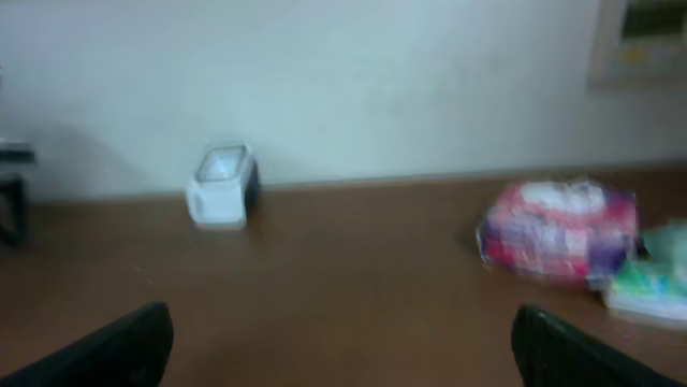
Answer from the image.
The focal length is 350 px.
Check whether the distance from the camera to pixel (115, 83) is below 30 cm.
No.
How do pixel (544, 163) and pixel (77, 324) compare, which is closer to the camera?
pixel (77, 324)
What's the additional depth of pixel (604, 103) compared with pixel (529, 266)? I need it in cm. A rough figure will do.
19
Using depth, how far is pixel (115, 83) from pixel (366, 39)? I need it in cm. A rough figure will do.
45
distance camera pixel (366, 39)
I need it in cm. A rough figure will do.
56
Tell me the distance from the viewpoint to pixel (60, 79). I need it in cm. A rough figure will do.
62
